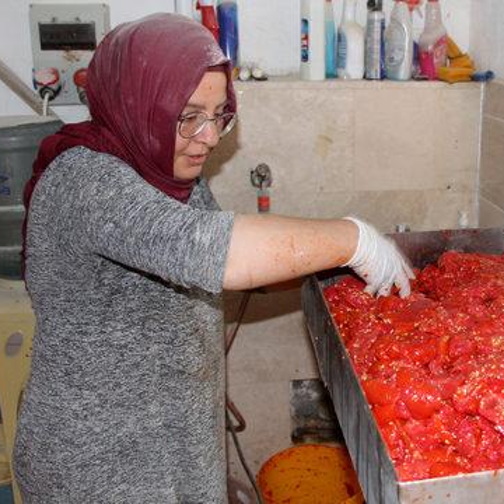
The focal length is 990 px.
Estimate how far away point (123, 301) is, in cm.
164.1
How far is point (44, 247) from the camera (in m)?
1.577
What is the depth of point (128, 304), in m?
1.647
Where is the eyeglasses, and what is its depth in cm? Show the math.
Pixel: (200, 121)
Endpoints: (178, 126), (237, 121)
Size in the image = √((237 - 178)² + (126 - 121)²) = 59 px
Actual size ≈ 9.9 cm
Distance from the camera = focal length · actual size / size in the image = 990 · 9.9 / 59 = 166.1 cm
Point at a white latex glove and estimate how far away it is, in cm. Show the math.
Pixel: (380, 262)
Endpoints: (347, 217), (403, 296)
Size in the image = √((403 - 347)² + (296 - 217)²) = 97 px
Actual size ≈ 17.8 cm
Distance from the camera = focal length · actual size / size in the image = 990 · 17.8 / 97 = 181.7 cm
